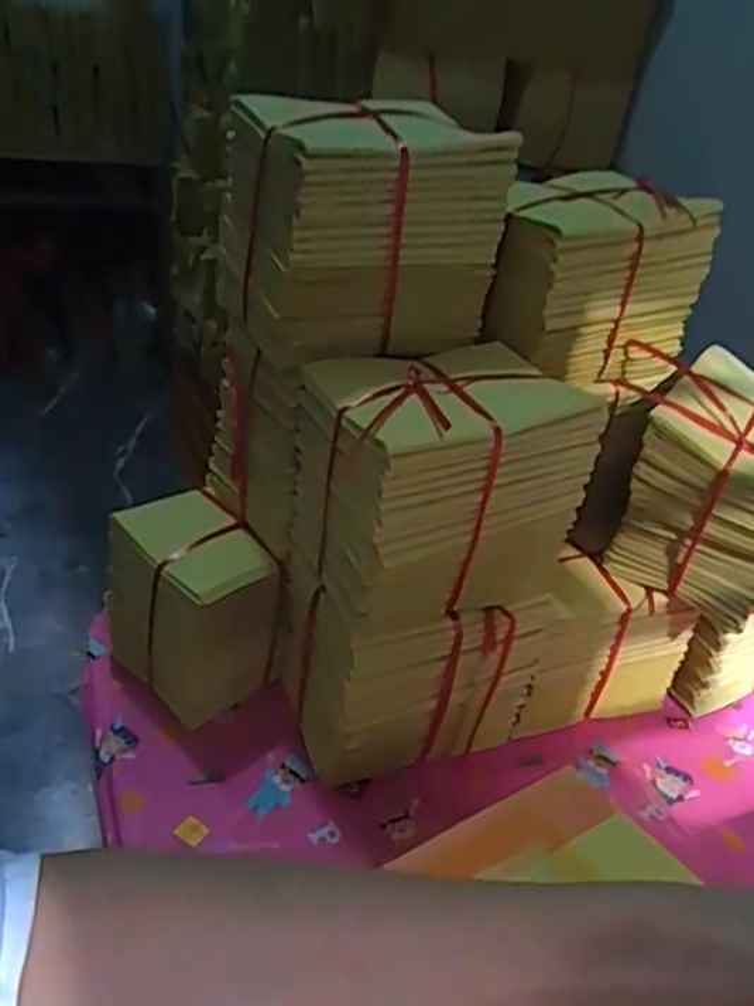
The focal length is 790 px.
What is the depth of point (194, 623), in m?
0.606
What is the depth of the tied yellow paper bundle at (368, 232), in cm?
55.3
